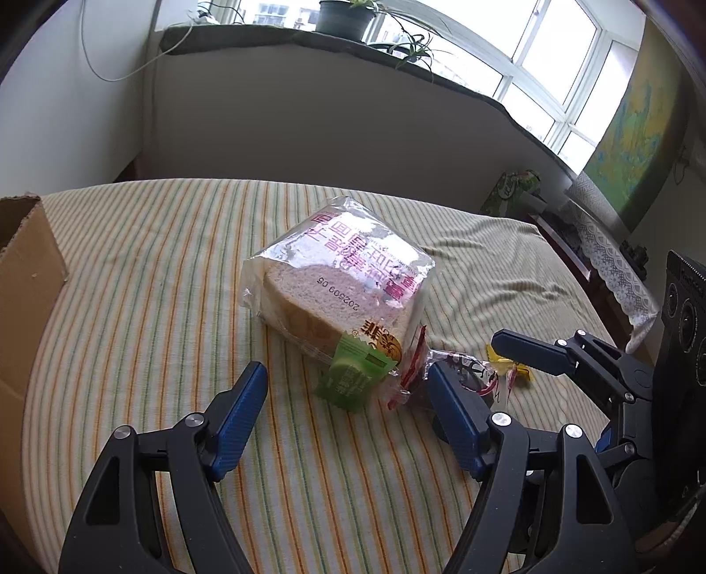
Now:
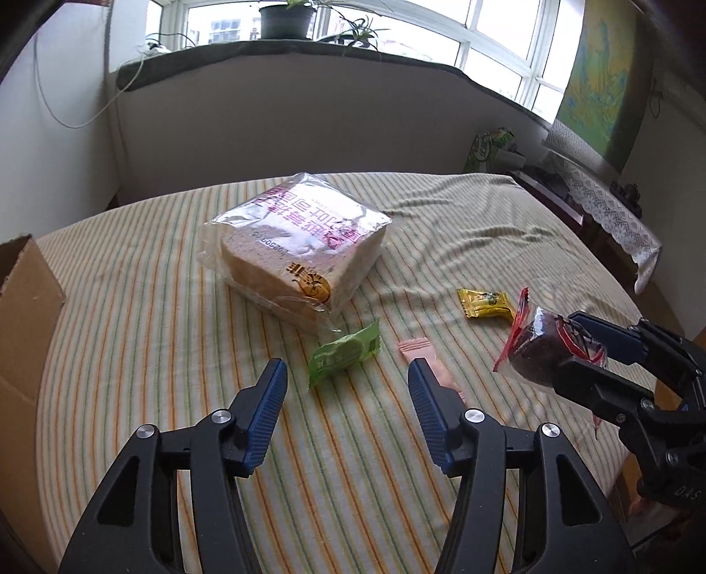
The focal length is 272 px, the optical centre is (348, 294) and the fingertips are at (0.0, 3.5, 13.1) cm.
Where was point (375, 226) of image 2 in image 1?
[426, 271]
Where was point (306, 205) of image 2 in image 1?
[361, 242]
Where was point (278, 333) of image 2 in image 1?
[318, 377]
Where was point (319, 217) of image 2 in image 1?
[377, 259]
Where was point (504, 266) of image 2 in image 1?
[525, 324]
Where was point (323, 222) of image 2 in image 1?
[382, 266]
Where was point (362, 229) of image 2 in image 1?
[417, 276]
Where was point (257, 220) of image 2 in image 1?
[318, 259]
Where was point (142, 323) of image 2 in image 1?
[160, 332]
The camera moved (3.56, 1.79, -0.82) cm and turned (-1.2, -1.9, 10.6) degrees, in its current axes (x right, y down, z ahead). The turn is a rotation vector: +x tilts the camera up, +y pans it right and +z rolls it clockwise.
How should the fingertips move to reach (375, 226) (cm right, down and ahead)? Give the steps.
Match in image 1: (426, 271)
Lens distortion: small
Corrected for the turn = (426, 271) rotated by (1.2, 1.9, -10.6) degrees = (430, 250)
Parallax in x = 430 - 375 = 55 px
Pixels from centre = 430 - 348 = 82 px
Depth = (focal length × move right - pixels from centre × move ahead) / parallax = (272 × 3.56 - 82 × (-0.82)) / 55 = (968.32 - (-67.24)) / 55 = 1035.56 / 55 = 18.8 cm
Right of the camera = (x - centre x) × depth / focal length = (375 - 348) × 18.8 / 272 = 1.9 cm
Down from the camera = (y - centre y) × depth / focal length = (226 - 294) × 18.8 / 272 = -4.7 cm
Offset = (right, down, depth) - fingertips = (1.9, -4.7, 18.8) - (0.0, 3.5, 13.1) = (1.9, -8.2, 5.7) cm
If I closed now, would that point be between the fingertips? no
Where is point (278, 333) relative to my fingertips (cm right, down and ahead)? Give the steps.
Match in image 1: (318, 377)
Lens distortion: small
Corrected for the turn = (318, 377) rotated by (1.2, 1.9, -10.6) degrees = (342, 374)
Parallax in x = 342 - 278 = 64 px
Pixels from centre = 342 - 348 = -6 px
Depth = (focal length × move right - pixels from centre × move ahead) / parallax = (272 × 3.56 - (-6) × (-0.82)) / 64 = (968.32 - 4.92) / 64 = 963.4 / 64 = 15.1 cm
Right of the camera = (x - centre x) × depth / focal length = (278 - 348) × 15.1 / 272 = -3.9 cm
Down from the camera = (y - centre y) × depth / focal length = (333 - 294) × 15.1 / 272 = 2.2 cm
Offset = (right, down, depth) - fingertips = (-3.9, 2.2, 15.1) - (0.0, 3.5, 13.1) = (-3.9, -1.3, 2.0) cm
If I closed now, would that point be between the fingertips? no
